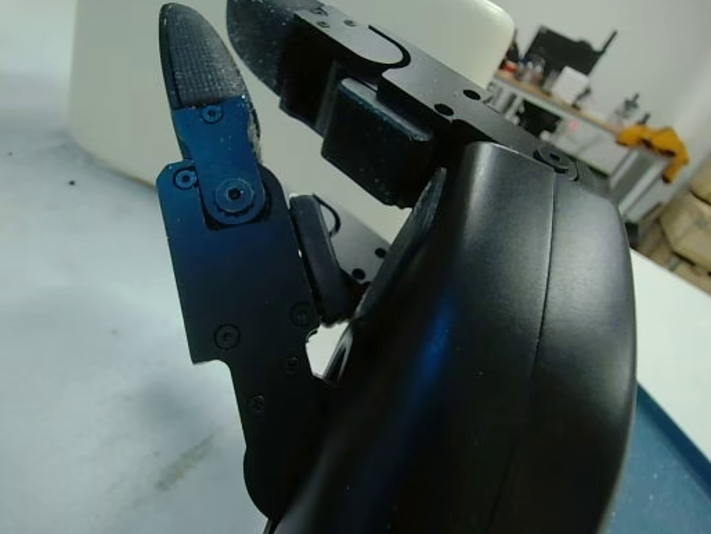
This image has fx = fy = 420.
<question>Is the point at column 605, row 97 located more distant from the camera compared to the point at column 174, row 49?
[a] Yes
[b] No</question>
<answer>a</answer>
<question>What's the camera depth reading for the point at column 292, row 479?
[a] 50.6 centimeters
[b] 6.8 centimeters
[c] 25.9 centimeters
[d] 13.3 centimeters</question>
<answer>b</answer>
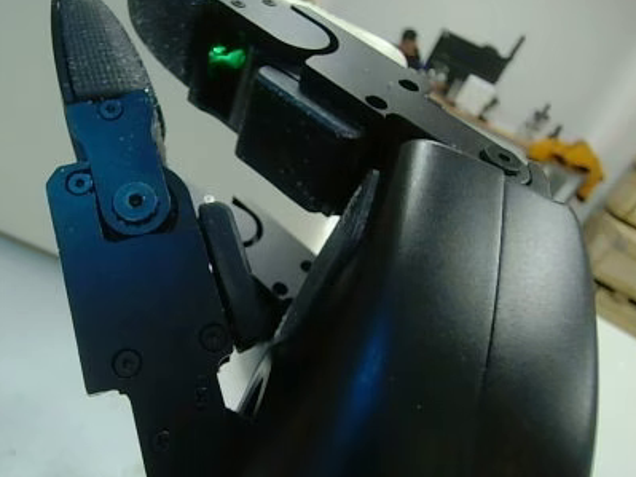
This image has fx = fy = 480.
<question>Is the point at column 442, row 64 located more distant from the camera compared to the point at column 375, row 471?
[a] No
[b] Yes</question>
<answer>b</answer>
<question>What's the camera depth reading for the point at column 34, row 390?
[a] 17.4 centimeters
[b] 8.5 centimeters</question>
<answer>a</answer>
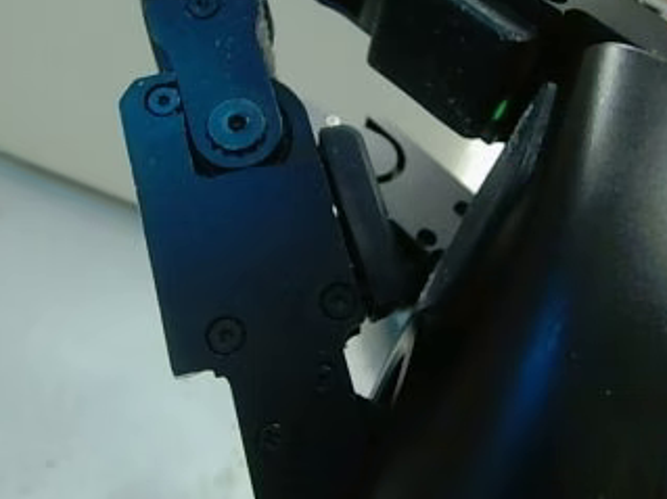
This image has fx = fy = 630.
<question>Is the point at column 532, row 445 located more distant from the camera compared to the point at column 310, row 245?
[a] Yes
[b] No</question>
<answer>b</answer>
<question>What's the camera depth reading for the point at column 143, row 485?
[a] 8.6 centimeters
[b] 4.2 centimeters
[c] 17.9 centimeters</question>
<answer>c</answer>
